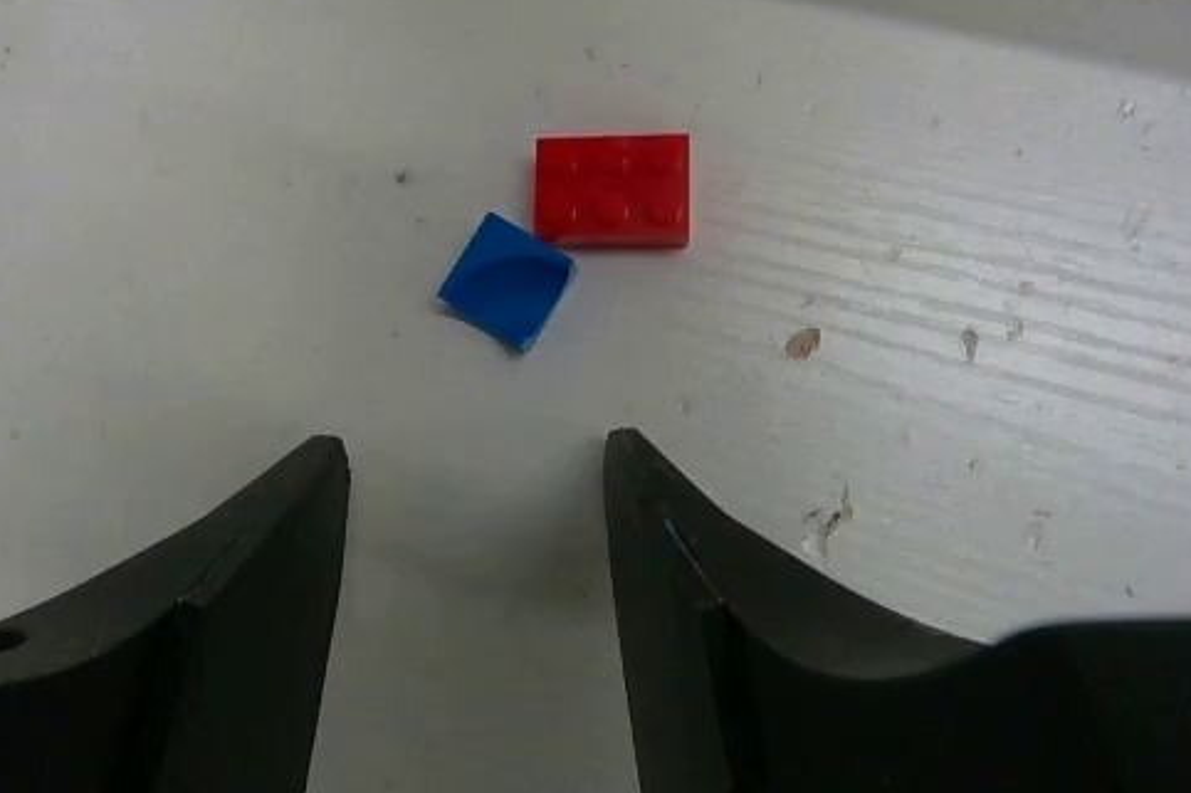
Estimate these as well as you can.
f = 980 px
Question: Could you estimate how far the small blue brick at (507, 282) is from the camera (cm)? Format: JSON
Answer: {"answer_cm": 15.3}

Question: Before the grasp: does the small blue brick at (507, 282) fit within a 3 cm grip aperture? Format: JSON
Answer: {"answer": true}

